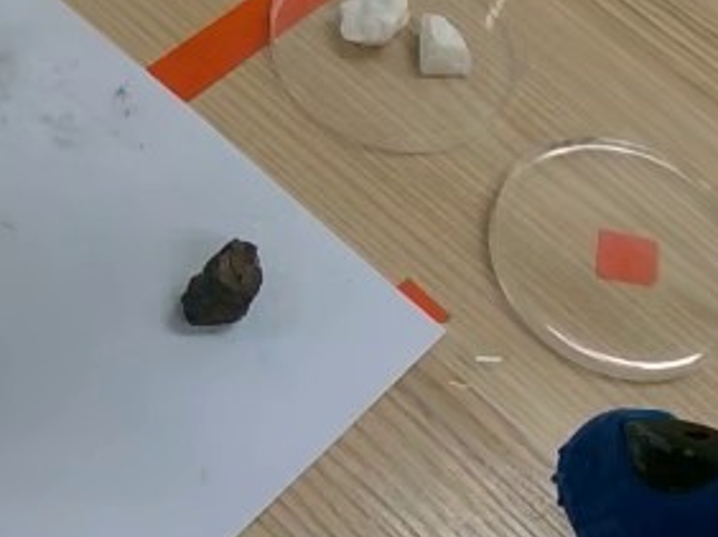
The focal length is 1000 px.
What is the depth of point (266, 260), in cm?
32.3
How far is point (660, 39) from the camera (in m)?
0.384
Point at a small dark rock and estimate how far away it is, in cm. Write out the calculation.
Location: (222, 291)
Edges: (192, 323), (258, 256)
Apparent size = √((258 − 192)² + (323 − 256)²) = 94 px
Real size ≈ 2.8 cm
Depth = focal length × real size / apparent size = 1000 × 2.8 / 94 = 29.8 cm
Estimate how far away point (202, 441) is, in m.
0.296
